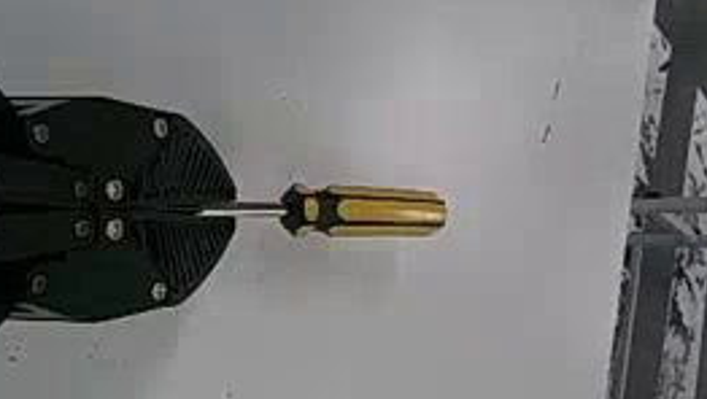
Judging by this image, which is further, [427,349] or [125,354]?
[427,349]

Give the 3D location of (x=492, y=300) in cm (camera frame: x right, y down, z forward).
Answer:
(8.7, 6.3, 35.9)

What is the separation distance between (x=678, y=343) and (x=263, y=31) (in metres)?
2.597

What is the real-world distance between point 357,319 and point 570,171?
0.223m

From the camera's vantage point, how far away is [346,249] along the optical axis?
0.290 metres

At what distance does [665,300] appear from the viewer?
2263 millimetres

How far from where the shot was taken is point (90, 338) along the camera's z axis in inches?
8.50

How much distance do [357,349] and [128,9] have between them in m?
0.180

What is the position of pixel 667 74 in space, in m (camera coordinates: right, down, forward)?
(1.354, -0.543, 2.397)

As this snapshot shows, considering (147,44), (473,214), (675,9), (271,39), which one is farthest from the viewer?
(675,9)

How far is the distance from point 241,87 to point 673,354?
8.354 ft

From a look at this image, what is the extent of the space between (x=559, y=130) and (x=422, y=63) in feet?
0.472

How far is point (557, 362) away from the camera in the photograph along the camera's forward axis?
40.2 cm

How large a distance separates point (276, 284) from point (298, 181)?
0.157 ft

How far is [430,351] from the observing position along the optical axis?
0.322 m

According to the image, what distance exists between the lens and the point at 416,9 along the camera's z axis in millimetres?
331

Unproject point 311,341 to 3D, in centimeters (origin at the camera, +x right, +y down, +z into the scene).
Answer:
(-1.9, 6.6, 27.4)

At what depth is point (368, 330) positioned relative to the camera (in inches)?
11.66

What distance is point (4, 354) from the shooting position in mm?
200

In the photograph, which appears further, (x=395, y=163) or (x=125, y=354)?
(x=395, y=163)

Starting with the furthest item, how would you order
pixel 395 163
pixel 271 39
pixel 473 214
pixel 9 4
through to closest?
pixel 473 214 → pixel 395 163 → pixel 271 39 → pixel 9 4

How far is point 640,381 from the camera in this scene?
2.105 metres
